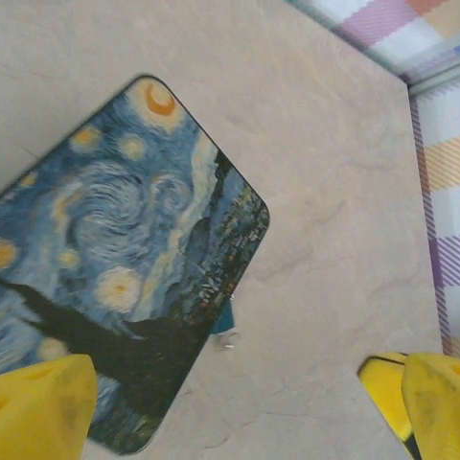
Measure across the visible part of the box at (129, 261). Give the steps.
Physical size ≈ 12.7 cm
Endpoints: (6, 190), (219, 313)
Apparent size = √((219 - 6)² + (313 - 190)²) = 246 px
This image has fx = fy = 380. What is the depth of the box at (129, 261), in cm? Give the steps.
Depth = focal length · physical size / apparent size = 380 · 12.7 / 246 = 19.6 cm
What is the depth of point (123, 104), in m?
0.204
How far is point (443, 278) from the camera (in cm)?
67.6
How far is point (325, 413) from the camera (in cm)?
38.8
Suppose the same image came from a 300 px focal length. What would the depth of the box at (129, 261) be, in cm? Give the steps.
Depth = focal length · physical size / apparent size = 300 · 12.7 / 246 = 15.5 cm
